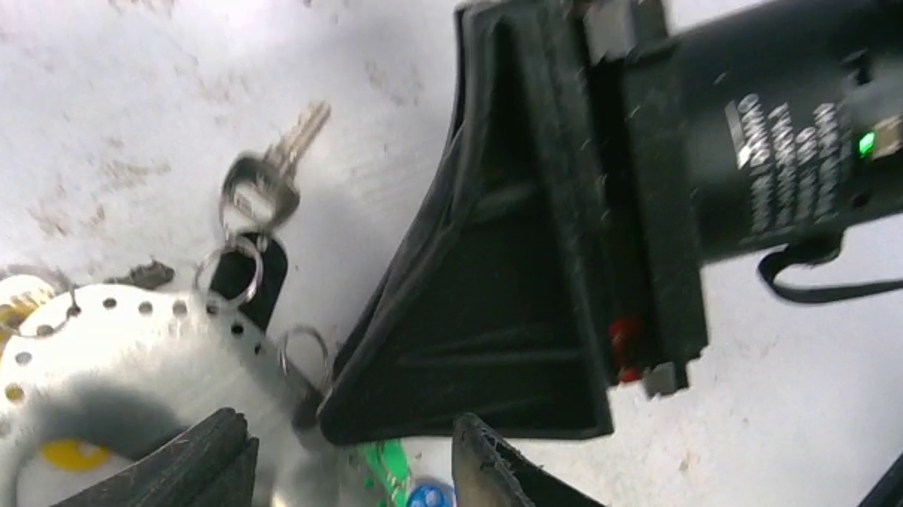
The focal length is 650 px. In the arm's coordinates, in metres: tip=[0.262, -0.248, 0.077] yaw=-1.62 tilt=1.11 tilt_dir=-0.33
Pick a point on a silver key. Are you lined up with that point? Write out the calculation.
Silver key: pixel (261, 172)
Going straight down, the gripper lands at: (255, 429)
Gap right in the image ≈ -0.002 m
Gap up in the image ≈ 0.084 m
Image right, in the arm's axes = (cos(yaw), sin(yaw)) = (cos(-1.62), sin(-1.62)) = (-0.049, -0.999)
Image up, in the arm's axes = (-sin(yaw), cos(yaw)) = (0.999, -0.049)
Move = gap right · image right + gap up · image up = -0.002 · (-0.049, -0.999) + 0.084 · (0.999, -0.049) = (0.084, -0.002) m
Goal = tip + move = (0.262, -0.248) + (0.084, -0.002) = (0.346, -0.250) m
Length of the move = √(0.084² + (-0.002)²) = 0.084 m
Lined up (within 0.02 m)? 0.084 ≥ 0.02, so no
